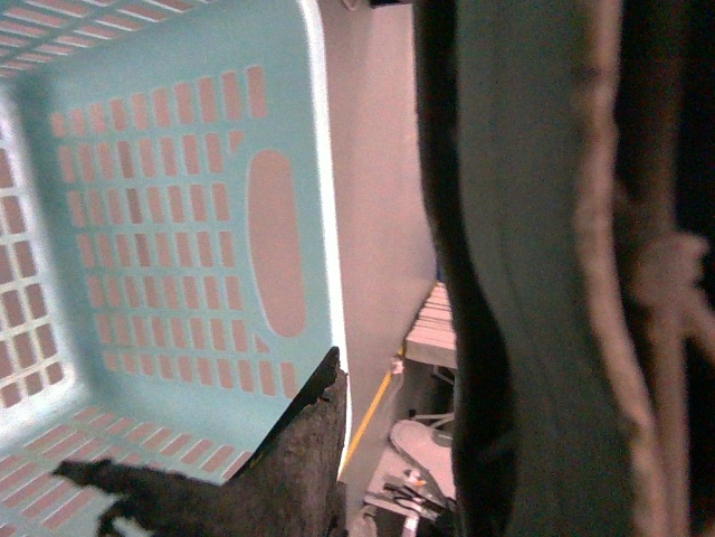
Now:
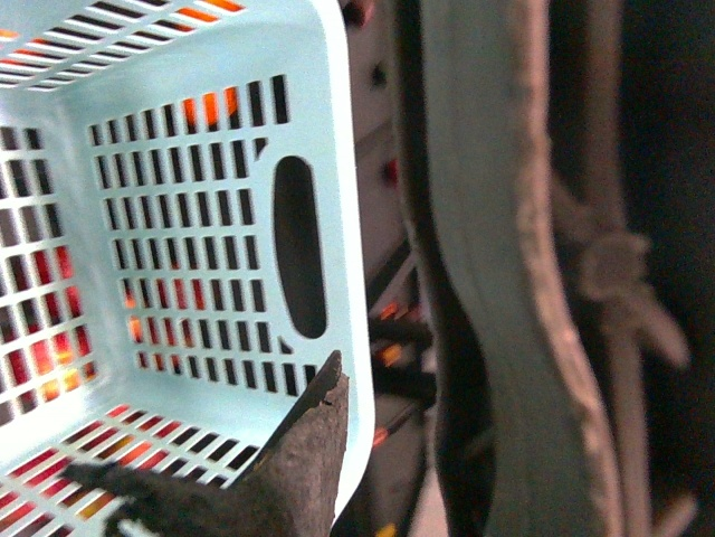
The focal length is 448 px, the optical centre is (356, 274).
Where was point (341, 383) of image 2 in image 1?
on the gripper
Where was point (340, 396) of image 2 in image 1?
on the gripper
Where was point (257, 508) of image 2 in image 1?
on the gripper
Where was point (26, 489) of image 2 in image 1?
out of view
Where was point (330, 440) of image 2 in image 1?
on the gripper
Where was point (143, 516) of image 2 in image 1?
on the gripper
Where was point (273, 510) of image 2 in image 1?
on the gripper
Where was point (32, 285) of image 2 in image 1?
out of view
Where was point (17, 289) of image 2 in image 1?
out of view
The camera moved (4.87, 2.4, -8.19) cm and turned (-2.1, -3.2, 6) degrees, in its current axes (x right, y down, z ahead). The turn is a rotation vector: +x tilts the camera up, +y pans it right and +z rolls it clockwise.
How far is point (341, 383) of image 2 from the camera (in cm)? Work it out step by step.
Same point in image 1: it moves with the camera, so can't triangulate
Depth ~ 9.6 cm
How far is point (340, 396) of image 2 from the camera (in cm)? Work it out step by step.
Same point in image 1: it moves with the camera, so can't triangulate
Depth ~ 9.2 cm
